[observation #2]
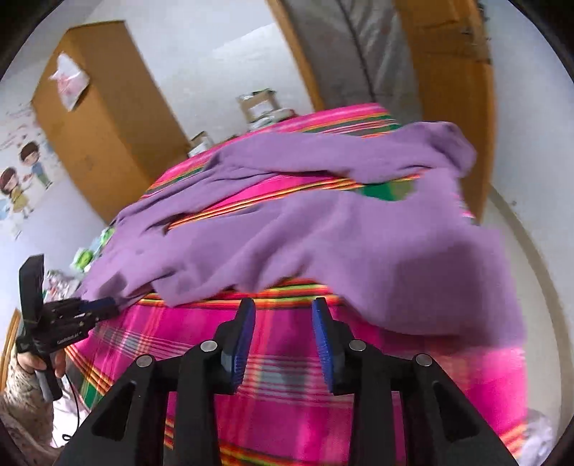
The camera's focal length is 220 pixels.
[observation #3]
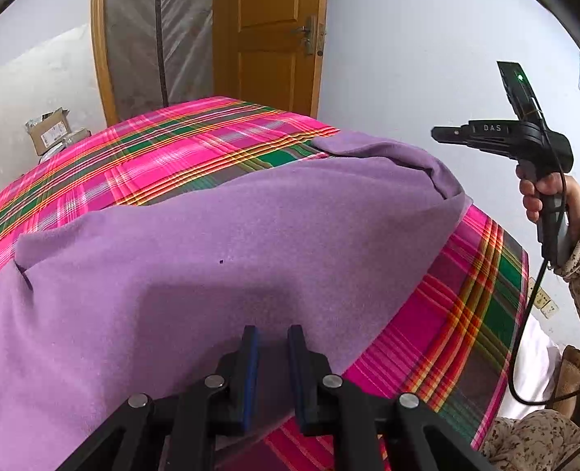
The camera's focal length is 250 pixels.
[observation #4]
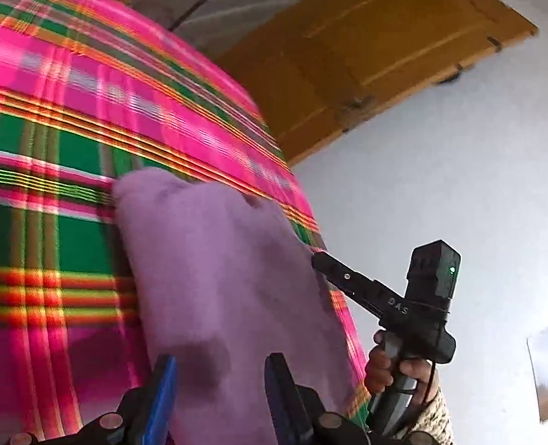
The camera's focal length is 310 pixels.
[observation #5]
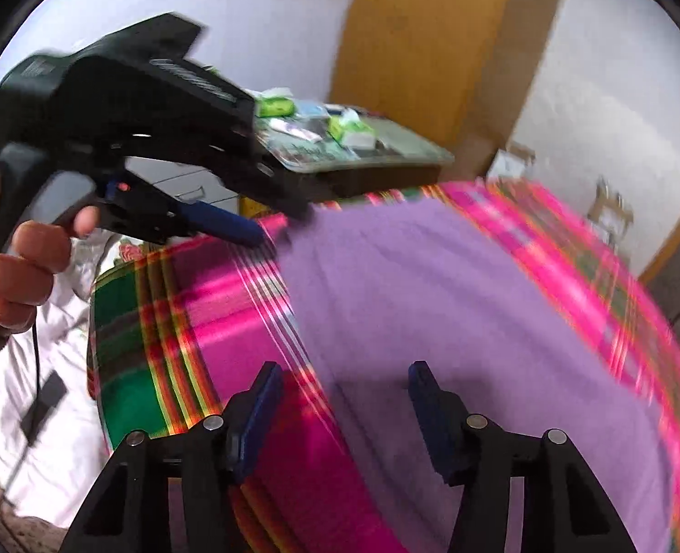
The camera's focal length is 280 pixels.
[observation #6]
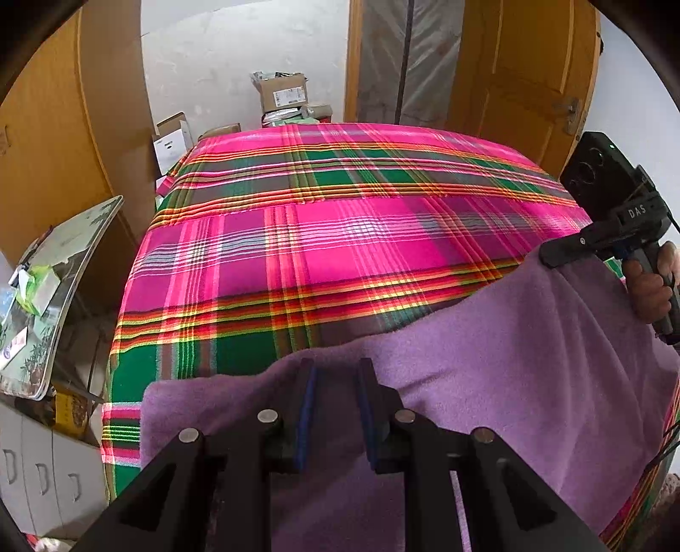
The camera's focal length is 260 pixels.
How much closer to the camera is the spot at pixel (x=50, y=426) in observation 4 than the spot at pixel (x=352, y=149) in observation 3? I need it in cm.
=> 20.3 cm
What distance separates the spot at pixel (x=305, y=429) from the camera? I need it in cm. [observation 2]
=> 10.0 cm
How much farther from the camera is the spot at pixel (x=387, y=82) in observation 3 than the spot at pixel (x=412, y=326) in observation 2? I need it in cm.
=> 82.3 cm
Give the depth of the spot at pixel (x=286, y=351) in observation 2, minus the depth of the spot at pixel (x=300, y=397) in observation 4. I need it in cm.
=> 5.7 cm
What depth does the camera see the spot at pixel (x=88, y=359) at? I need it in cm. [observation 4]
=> 13.0 cm
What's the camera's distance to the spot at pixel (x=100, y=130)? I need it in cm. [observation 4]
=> 23.3 cm
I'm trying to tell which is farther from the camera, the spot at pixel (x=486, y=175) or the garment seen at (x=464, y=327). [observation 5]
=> the spot at pixel (x=486, y=175)
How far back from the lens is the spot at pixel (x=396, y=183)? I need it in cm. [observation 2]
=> 21.9 cm
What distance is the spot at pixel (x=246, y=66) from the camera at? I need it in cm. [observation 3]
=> 120.7 cm
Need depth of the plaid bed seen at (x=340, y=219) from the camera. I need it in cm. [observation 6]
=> 21.4 cm
